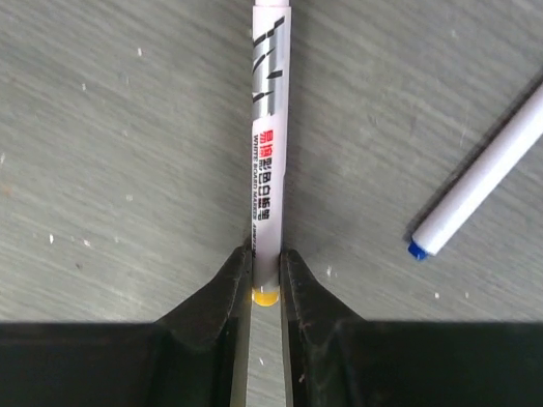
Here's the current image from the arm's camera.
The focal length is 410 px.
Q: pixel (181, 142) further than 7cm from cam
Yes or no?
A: yes
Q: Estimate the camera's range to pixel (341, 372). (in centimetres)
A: 3.8
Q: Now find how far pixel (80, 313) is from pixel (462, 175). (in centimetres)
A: 15.6
